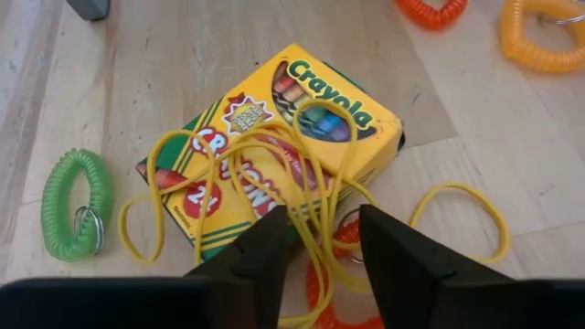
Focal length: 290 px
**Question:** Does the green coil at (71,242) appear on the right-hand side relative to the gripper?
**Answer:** No.

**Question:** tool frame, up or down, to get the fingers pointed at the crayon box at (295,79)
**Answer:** Up.

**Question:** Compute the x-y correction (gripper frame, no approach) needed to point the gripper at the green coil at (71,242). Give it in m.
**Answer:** 0.12 meters to the left, then 0.03 meters down.

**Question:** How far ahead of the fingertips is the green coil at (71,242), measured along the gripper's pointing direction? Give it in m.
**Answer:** 0.02 meters.

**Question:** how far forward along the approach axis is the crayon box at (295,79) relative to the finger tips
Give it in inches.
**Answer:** 2 inches.

